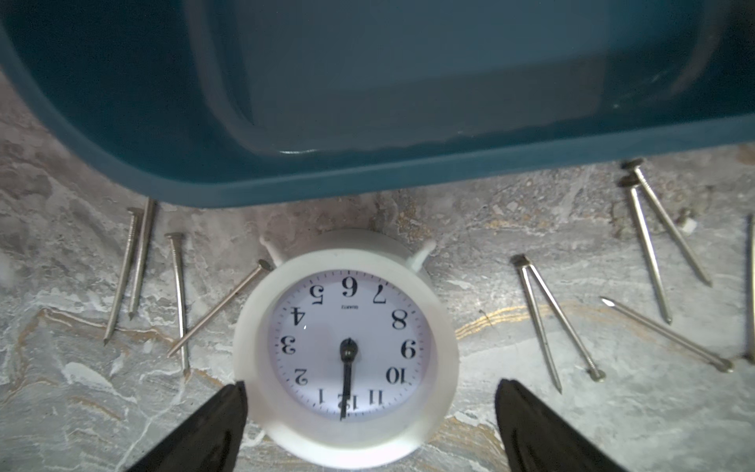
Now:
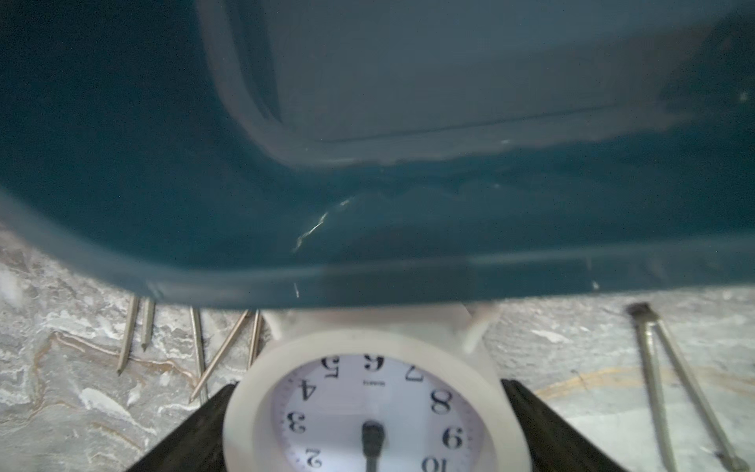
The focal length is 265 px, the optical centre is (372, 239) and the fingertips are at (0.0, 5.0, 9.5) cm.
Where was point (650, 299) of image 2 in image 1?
[526, 252]
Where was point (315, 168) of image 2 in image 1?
[280, 158]
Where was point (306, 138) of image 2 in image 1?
[273, 136]
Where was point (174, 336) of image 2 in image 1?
[158, 305]
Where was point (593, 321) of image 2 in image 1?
[490, 270]
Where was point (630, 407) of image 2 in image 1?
[523, 337]
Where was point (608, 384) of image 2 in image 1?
[506, 320]
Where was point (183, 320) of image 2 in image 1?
[168, 289]
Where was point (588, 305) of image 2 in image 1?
[485, 258]
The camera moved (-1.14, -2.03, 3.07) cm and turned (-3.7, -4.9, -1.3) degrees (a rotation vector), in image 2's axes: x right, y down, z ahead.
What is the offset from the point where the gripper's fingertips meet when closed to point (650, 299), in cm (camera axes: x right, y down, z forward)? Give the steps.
In image 1: (526, 252)
Lens distortion: small
Without the rotation = (526, 252) rotated by (3.7, 4.9, 1.3) degrees = (558, 239)
Parallax in x = 558 - 650 = -92 px
Pixels from centre = 558 - 372 = 186 px
Depth = (focal length · move right - pixels from centre · move ahead) / parallax = (265 · (-1.14) - 186 · 3.07) / (-92) = (-302.1 - 571.02) / (-92) = -873.12 / (-92) = 9.5 cm
Right of the camera ≈ 10.0 cm
Down from the camera ≈ 2.0 cm
From the fingertips = (right, down, depth) - fingertips = (10.0, 2.0, 9.5) - (0.0, 5.0, 9.5) = (10.0, -3.0, 0.0) cm
Between the fingers? no
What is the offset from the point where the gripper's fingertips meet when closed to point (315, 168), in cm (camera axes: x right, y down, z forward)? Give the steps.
In image 1: (280, 158)
Lens distortion: small, but non-square pixels can throw off triangulation
Depth ≈ 9.3 cm
Right of the camera ≈ -2.0 cm
Down from the camera ≈ -2.3 cm
From the fingertips = (right, down, depth) - fingertips = (-2.0, -2.3, 9.3) - (0.0, 5.0, 9.5) = (-2.0, -7.3, -0.2) cm
Between the fingers? no
